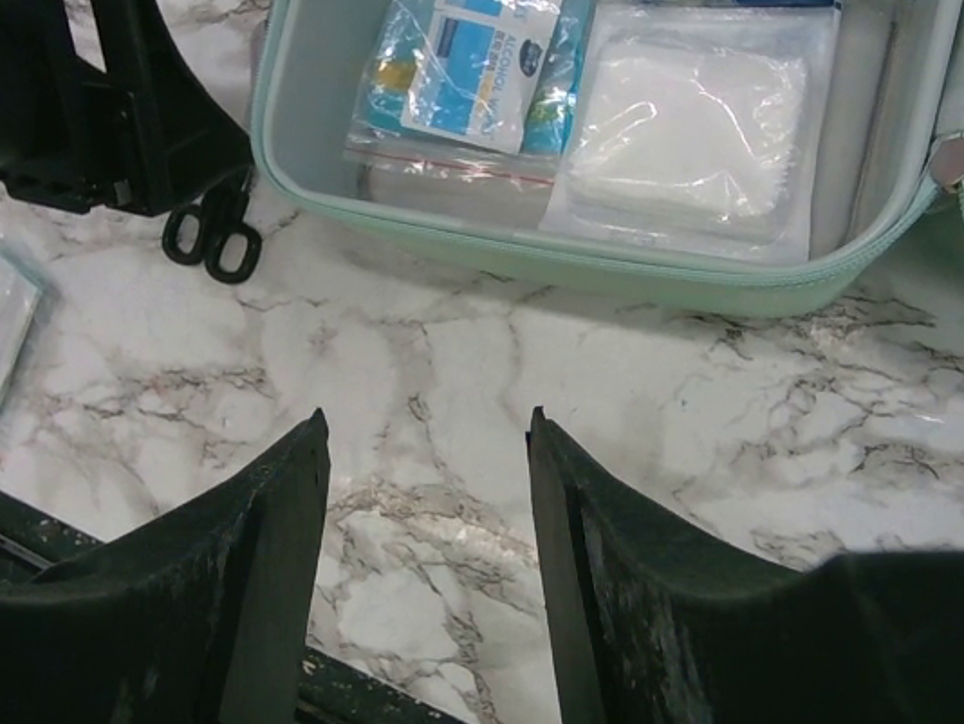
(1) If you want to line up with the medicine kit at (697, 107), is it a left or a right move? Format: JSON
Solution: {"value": "right"}
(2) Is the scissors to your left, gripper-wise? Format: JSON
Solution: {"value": true}
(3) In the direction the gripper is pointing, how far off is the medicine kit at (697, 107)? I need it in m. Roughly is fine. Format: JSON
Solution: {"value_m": 0.15}
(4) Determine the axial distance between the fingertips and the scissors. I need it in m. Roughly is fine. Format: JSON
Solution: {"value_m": 0.21}
